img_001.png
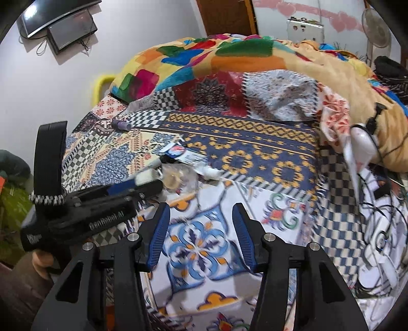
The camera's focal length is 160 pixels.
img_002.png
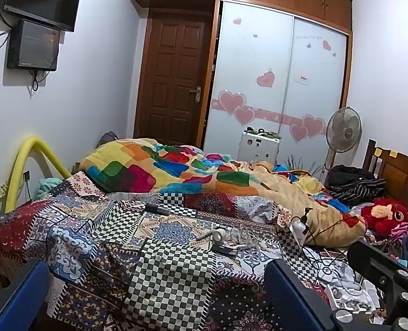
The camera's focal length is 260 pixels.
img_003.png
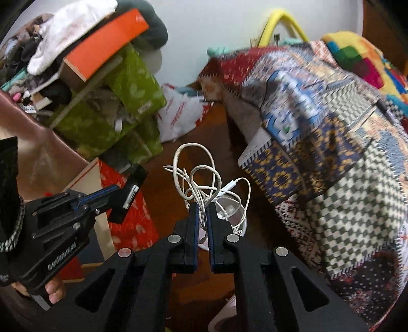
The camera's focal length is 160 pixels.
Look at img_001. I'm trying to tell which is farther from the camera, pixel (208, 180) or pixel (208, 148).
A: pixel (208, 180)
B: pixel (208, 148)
B
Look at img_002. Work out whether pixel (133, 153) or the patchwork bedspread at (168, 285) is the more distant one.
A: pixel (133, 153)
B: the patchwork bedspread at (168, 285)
A
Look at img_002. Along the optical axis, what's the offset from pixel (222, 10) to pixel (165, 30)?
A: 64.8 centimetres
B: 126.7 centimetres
A
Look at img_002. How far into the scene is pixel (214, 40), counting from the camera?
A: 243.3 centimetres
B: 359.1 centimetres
A
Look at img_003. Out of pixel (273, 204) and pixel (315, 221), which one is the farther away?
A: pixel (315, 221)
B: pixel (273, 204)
B
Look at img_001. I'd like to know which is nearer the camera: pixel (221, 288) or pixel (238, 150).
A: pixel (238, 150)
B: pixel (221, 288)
B
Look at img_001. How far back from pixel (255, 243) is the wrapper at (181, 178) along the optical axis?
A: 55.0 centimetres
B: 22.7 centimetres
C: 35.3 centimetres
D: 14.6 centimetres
D
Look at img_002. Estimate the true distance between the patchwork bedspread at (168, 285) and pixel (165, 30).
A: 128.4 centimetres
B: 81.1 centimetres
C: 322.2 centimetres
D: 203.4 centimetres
C
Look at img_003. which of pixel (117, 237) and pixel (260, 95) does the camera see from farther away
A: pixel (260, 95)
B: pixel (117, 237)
B
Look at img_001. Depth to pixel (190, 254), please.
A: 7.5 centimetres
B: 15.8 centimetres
B
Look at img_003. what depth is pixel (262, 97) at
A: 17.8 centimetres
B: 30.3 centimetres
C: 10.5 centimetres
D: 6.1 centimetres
B
